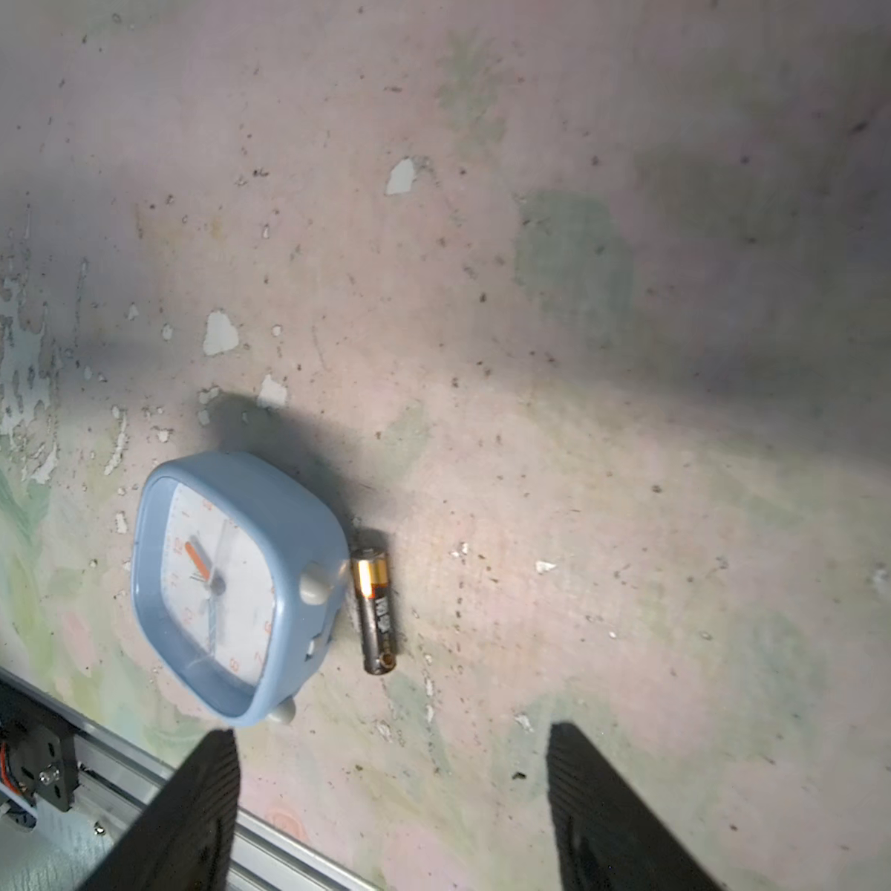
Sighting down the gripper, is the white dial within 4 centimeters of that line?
No.

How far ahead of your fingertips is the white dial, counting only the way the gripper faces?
10.9 centimeters.

